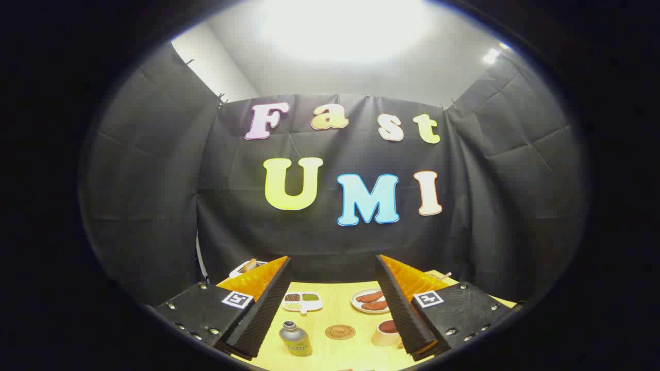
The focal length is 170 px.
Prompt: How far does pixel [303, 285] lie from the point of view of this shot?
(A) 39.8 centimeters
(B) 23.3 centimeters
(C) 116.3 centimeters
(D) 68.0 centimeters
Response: D

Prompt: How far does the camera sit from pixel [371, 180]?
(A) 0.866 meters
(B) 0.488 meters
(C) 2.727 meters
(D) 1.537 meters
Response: A

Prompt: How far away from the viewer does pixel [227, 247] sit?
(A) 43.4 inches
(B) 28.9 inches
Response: B

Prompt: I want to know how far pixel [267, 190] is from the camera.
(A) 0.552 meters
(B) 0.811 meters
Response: B

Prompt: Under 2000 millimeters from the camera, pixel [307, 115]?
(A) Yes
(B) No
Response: A

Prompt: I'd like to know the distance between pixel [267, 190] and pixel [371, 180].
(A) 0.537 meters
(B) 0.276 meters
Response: A

